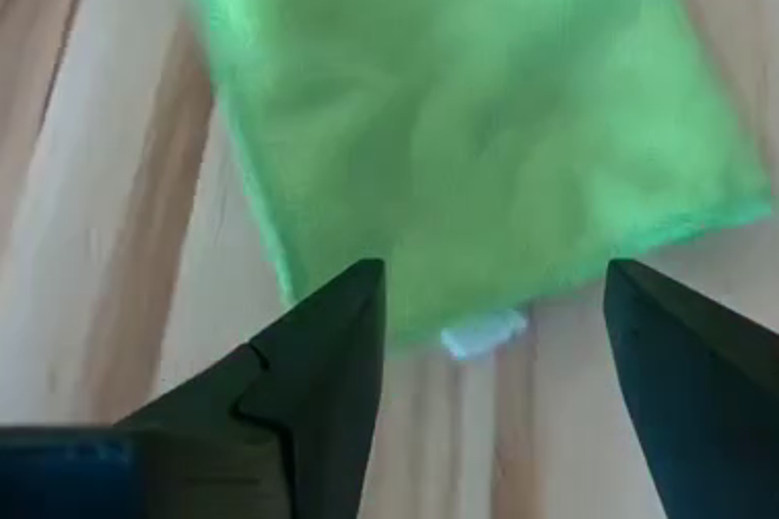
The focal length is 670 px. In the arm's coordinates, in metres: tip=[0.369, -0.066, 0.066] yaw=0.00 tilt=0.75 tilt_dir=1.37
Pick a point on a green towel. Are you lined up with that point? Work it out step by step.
Green towel: pixel (493, 139)
Spot straight below the gripper: (435, 352)
Gap right in the picture ≈ 0.016 m
Gap up in the picture ≈ 0.061 m
Picture right, in the arm's axes = (cos(yaw), sin(yaw)) = (cos(0.00), sin(0.00)) = (1.000, 0.000)
Picture up, in the arm's axes = (-sin(yaw), cos(yaw)) = (0.000, 1.000)
Move = gap right × picture right + gap up × picture up = 0.016 × (1.000, 0.000) + 0.061 × (0.000, 1.000) = (0.016, 0.061) m
Goal = tip + move = (0.369, -0.066) + (0.016, 0.061) = (0.385, -0.005) m
Distance to move = √(0.016² + 0.061²) = 0.063 m
Lined up (within 0.02 m)? 0.063 ≥ 0.02, so no
